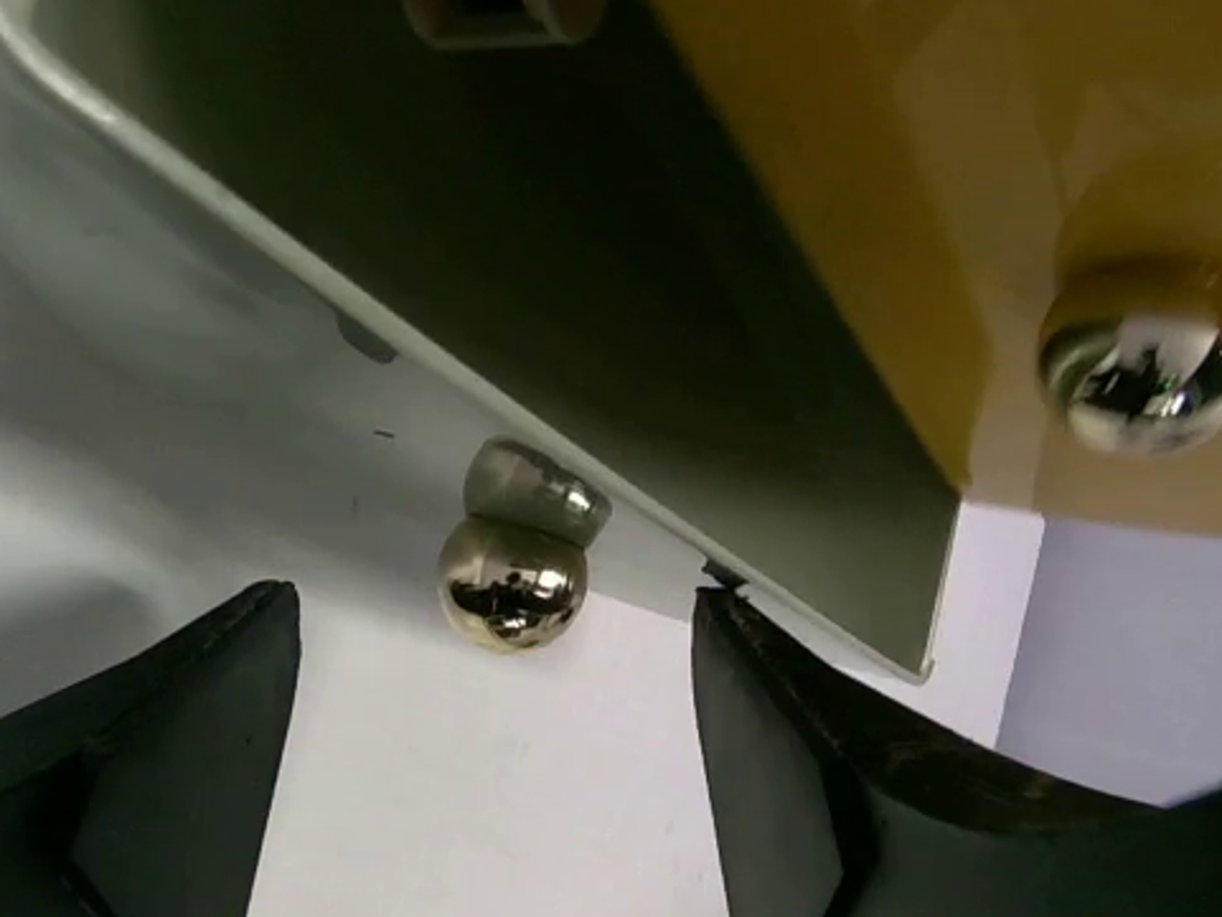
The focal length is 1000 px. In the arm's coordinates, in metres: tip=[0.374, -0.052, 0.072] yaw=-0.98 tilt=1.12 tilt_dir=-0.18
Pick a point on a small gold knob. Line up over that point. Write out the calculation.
Small gold knob: at (511, 580)
Spot straight below the gripper: (491, 606)
Gap right in the image ≈ 0.001 m
Gap up in the image ≈ 0.004 m
Image right, in the arm's axes = (cos(yaw), sin(yaw)) = (cos(-0.98), sin(-0.98)) = (0.557, -0.830)
Image up, in the arm's axes = (-sin(yaw), cos(yaw)) = (0.830, 0.557)
Move = gap right × image right + gap up × image up = 0.001 × (0.557, -0.830) + 0.004 × (0.830, 0.557) = (0.004, 0.001) m
New position = tip + move = (0.374, -0.052) + (0.004, 0.001) = (0.378, -0.051) m
Length of the move = √(0.004² + 0.001²) = 0.004 m
Lined up already (within 0.02 m)? 0.004 < 0.02, so yes
